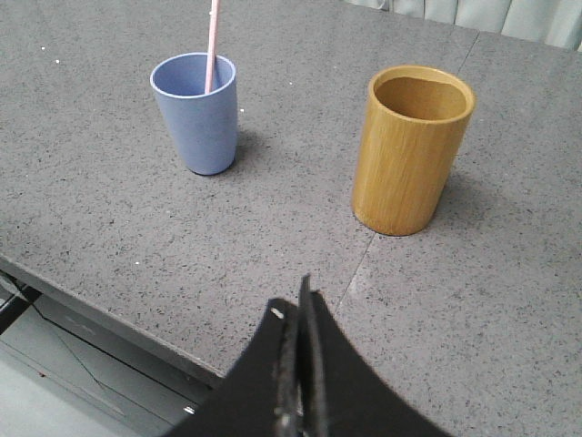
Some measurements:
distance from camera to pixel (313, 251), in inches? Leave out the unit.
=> 16
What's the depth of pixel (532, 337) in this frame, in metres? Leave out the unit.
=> 0.35
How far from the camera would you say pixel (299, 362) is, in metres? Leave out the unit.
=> 0.10
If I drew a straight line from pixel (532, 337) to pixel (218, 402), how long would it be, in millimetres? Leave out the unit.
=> 354
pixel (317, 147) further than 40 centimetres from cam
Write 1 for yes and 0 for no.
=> 1
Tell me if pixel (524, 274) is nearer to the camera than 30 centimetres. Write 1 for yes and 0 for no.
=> 0
